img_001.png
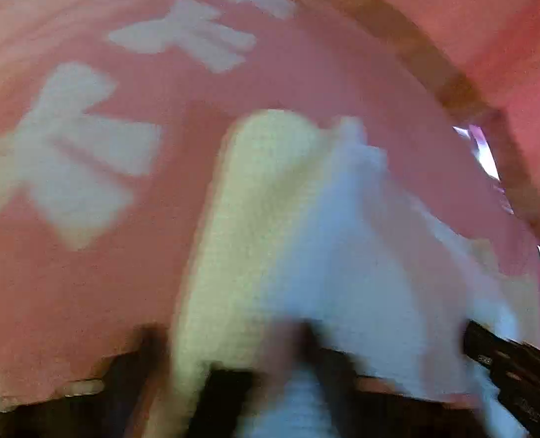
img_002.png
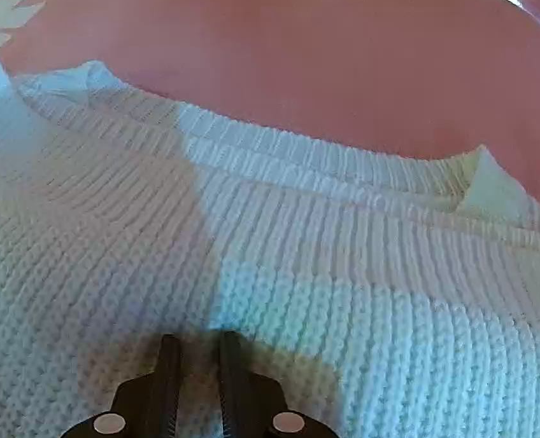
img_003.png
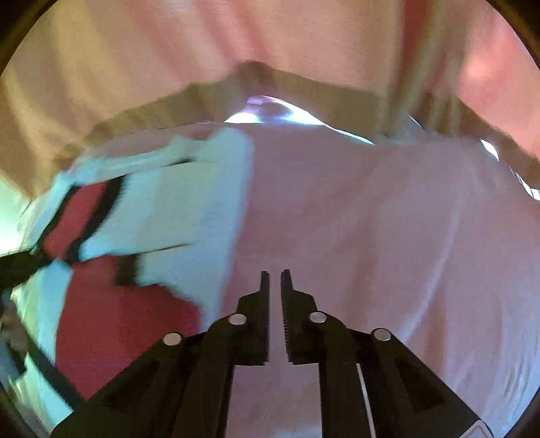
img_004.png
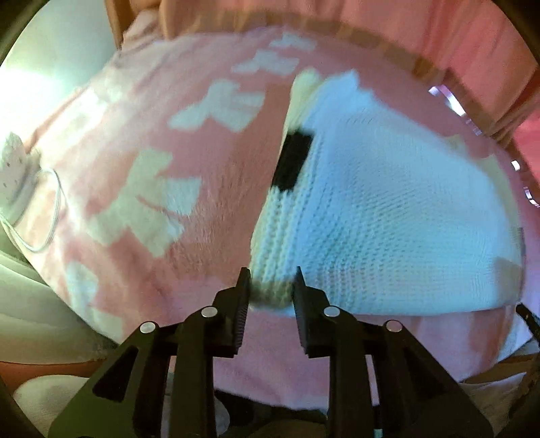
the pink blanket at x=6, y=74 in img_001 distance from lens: 10.8 cm
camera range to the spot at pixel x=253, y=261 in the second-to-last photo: 17.4 cm
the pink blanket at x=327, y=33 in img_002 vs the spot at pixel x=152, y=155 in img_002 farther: The pink blanket at x=327, y=33 in img_002
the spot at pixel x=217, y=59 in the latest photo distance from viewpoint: 26.2 cm
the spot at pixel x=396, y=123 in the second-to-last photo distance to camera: 23.4 cm
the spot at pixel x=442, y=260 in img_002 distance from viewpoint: 13.5 cm
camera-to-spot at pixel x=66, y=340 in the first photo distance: 8.6 cm
